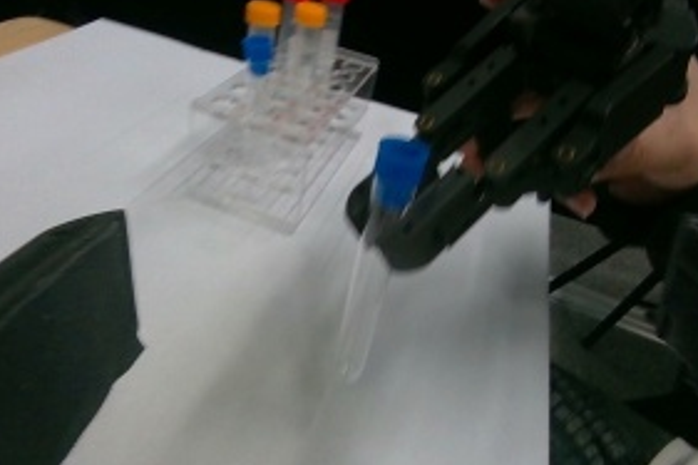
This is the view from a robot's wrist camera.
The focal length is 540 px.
Question: Measure longest side of the blue cap near (x=401, y=157). (in m)
Answer: 0.02 metres.

